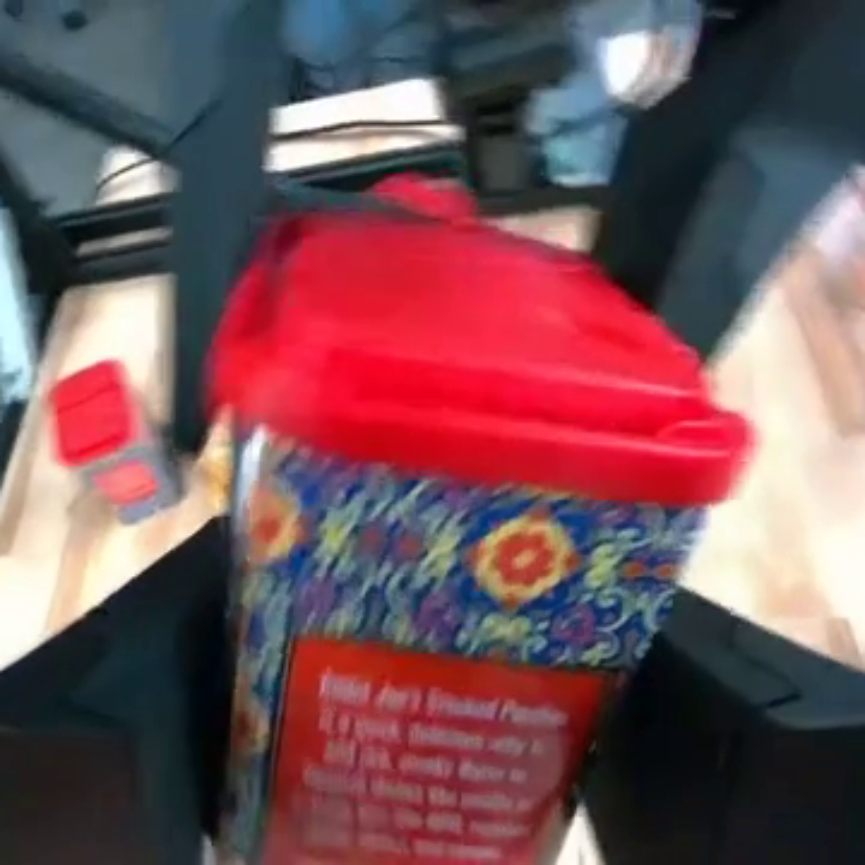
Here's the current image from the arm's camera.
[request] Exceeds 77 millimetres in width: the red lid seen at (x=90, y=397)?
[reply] no
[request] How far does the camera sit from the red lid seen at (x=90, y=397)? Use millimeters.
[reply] 452 millimetres
